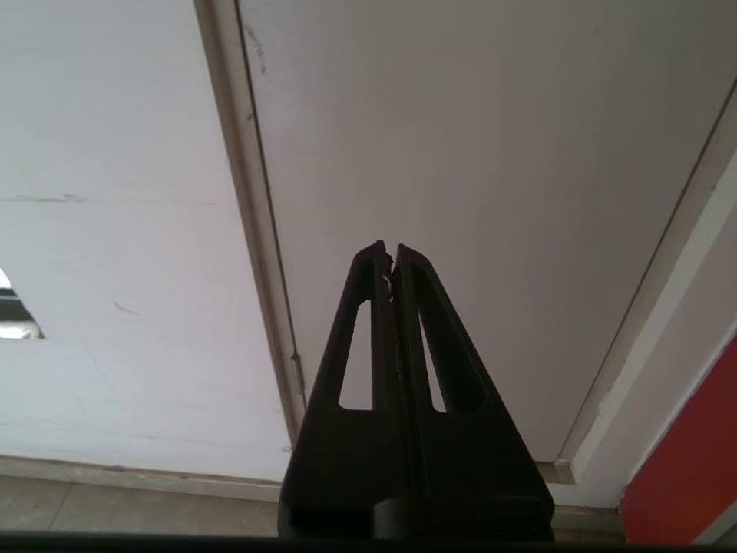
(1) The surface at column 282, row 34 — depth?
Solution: That's 51.9 centimeters.
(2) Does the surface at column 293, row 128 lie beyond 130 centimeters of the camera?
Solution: nope
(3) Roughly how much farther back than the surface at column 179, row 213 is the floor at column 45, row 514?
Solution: 49.2 centimeters.
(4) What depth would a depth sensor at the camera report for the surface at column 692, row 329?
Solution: Maybe 69.3 centimeters.
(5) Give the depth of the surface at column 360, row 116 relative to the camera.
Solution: Maybe 57.1 centimeters.
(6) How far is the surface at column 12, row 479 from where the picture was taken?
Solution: Estimated at 119.3 centimeters.
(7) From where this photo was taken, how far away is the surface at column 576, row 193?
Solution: Its depth is about 61.5 centimeters.
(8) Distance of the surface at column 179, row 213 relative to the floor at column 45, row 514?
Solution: Straight line: 95.9 centimeters.
